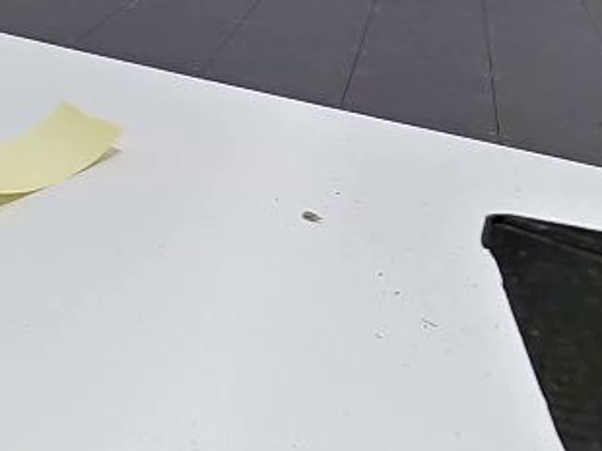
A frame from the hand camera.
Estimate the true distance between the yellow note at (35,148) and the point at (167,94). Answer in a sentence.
The distance separating the yellow note at (35,148) and the point at (167,94) is roughly 5 inches.

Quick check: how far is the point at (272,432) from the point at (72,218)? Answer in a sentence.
Measured point to point, the point at (272,432) and the point at (72,218) are 6 inches apart.

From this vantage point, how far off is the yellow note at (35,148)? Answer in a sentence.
The image puts the yellow note at (35,148) at a depth of 14 inches.

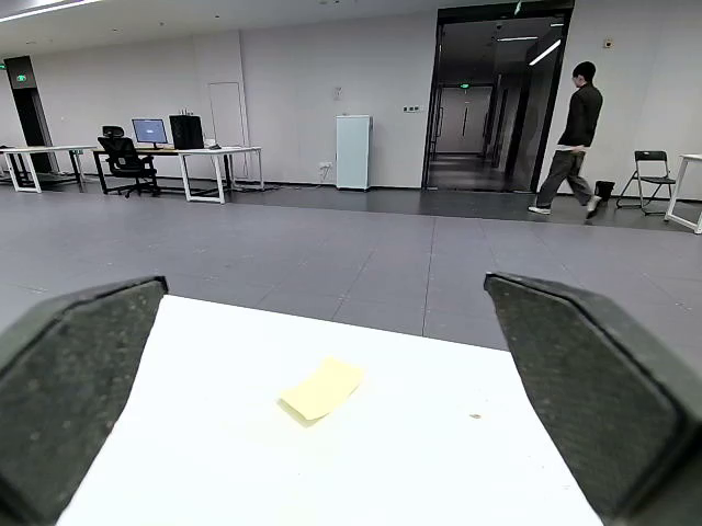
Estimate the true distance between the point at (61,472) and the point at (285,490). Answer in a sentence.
The distance separating the point at (61,472) and the point at (285,490) is roughly 10 inches.

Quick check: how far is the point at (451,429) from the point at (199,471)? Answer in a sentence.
Measured point to point, the point at (451,429) and the point at (199,471) are 10 inches apart.

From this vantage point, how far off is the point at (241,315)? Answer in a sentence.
The image puts the point at (241,315) at a depth of 21 inches.

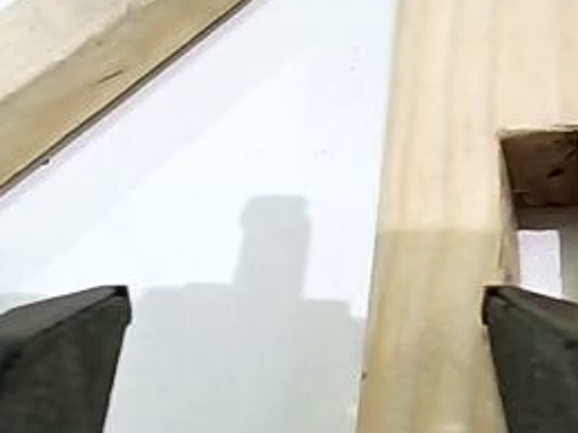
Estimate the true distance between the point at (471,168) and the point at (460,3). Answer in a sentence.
The distance separating the point at (471,168) and the point at (460,3) is roughly 2 inches.

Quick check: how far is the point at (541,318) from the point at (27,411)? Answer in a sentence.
Measured point to point, the point at (541,318) and the point at (27,411) are 2 inches apart.

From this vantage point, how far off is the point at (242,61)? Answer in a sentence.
The image puts the point at (242,61) at a depth of 7 inches.

